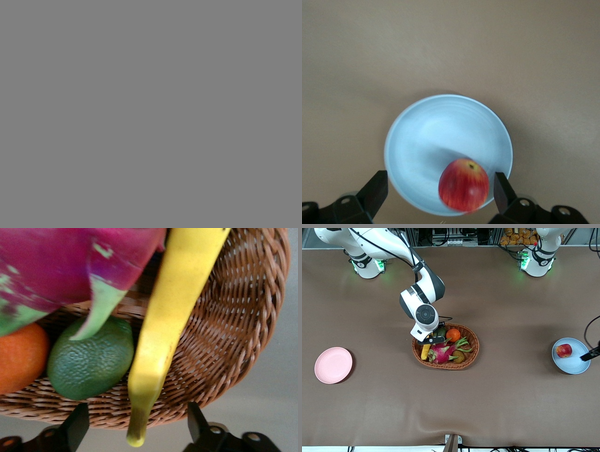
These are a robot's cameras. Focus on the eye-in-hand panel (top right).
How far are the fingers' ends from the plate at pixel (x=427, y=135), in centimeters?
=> About 13.7 centimeters.
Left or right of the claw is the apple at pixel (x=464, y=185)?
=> Right!
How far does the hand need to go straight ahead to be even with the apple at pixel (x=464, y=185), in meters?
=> Close to 0.079 meters.
